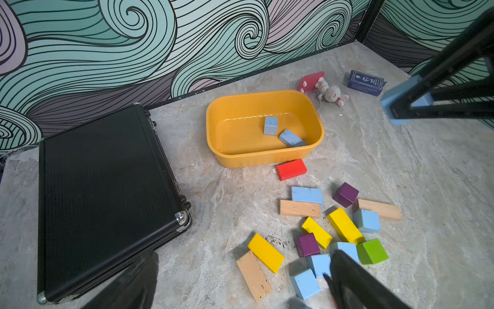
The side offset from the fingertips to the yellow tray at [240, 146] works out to 0.3 in to the left.
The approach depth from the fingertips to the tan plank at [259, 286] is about 3.4 in.
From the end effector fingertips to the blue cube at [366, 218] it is 12.1 in.
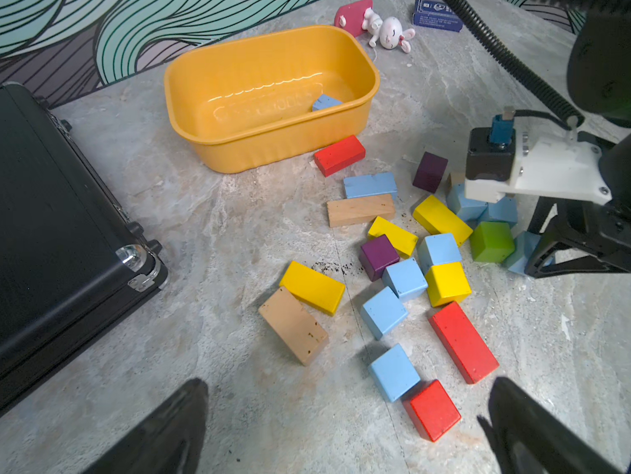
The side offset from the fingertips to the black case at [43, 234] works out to 10.0 in to the left.
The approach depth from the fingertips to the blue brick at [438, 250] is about 6.9 in.
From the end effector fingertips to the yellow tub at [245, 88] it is 16.7 in.
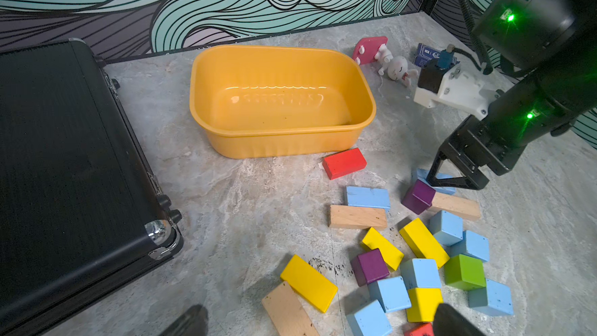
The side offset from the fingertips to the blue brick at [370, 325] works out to 1.9 in to the right.
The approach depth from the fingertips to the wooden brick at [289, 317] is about 3.0 in.
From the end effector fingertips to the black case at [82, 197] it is 9.4 in.
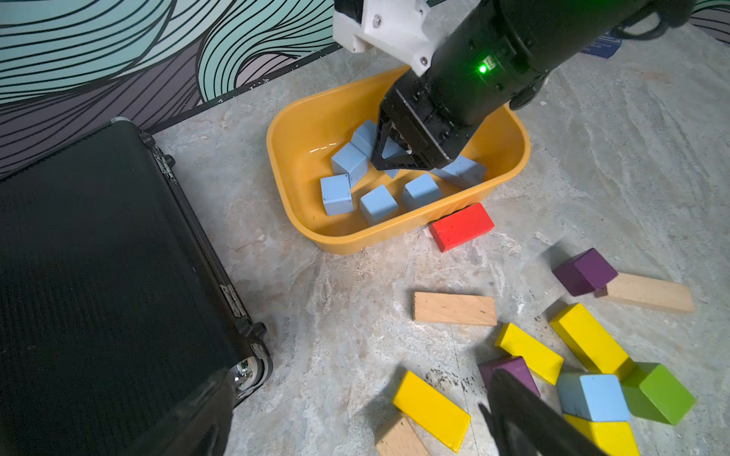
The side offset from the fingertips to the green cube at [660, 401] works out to 9.1 in to the right.
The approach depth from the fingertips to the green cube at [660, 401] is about 2.3 in.
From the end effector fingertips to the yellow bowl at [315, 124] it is 10.7 in.
